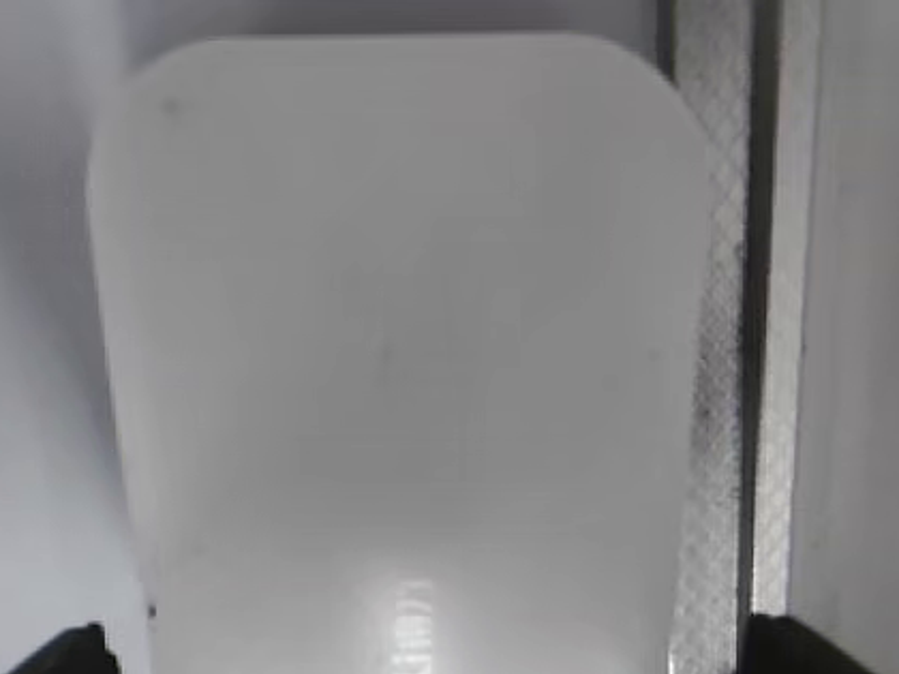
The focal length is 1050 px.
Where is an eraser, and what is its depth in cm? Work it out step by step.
Location: (412, 516)
Edge pixels: (135, 528), (677, 528)
Span in pixels = 677 - 135 = 542 px
Real span ≈ 6.1 cm
Distance from the camera = focal length · real span / span in pixels = 1050 · 6.1 / 542 = 11.8 cm
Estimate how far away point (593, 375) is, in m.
0.111
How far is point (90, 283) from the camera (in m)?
0.139
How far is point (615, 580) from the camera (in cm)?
12.1
